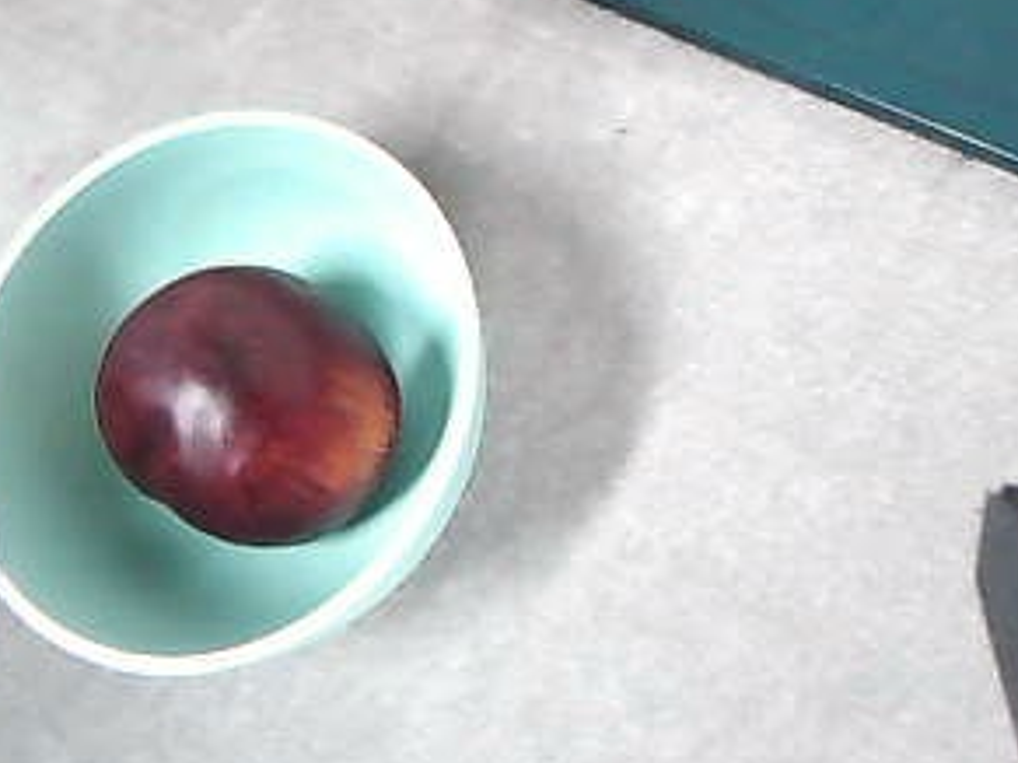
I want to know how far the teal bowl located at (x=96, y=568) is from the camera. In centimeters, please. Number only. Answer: 34.8
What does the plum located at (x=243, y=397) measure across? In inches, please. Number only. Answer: 2.5
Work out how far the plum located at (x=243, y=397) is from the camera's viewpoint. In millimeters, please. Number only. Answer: 327
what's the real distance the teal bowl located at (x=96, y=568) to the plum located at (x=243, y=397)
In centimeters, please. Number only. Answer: 5.8
